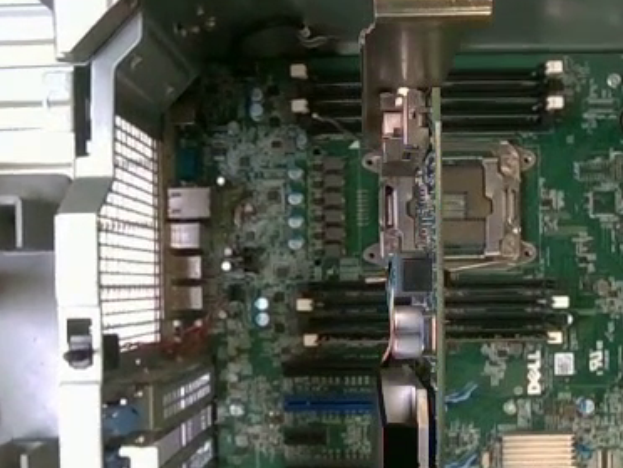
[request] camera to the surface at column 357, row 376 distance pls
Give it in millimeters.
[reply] 387 millimeters
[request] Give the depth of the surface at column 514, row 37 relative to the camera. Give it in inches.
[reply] 14.9 inches
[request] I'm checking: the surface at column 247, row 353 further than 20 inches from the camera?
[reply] no
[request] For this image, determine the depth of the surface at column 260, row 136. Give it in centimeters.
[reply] 40.7 centimeters
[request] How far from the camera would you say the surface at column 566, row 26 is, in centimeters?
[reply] 36.1 centimeters
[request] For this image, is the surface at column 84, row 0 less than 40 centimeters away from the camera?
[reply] yes
